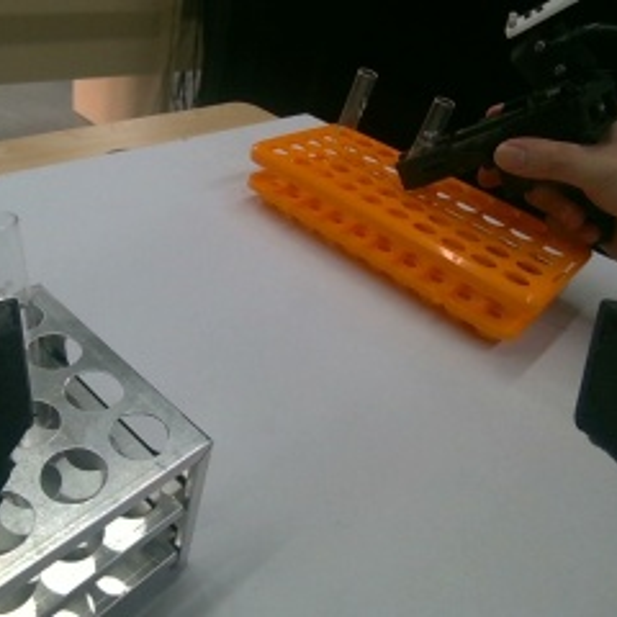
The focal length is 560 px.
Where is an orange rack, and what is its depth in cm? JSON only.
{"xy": [458, 248], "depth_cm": 37.2}
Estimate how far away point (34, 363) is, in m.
0.192
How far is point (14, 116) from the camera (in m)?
2.117
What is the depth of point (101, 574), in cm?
16.7
